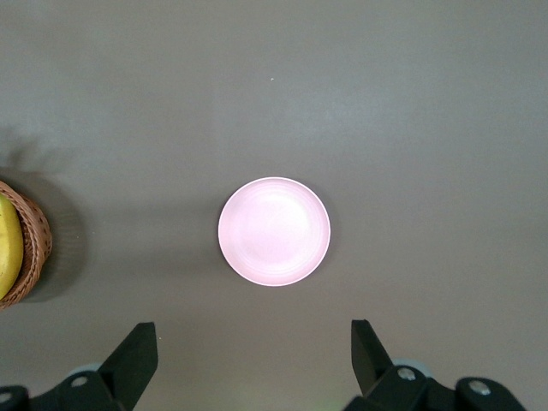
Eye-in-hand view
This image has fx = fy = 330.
1. To reach the basket located at (35, 227), does the pink plate located at (275, 230) need to go left or right, judging by the image?
left
2. So in this shot, is the pink plate located at (275, 230) right or left of the banana?
right
3. Is the pink plate located at (275, 230) narrow enough for the fingers, given they open to 10 cm?
nope
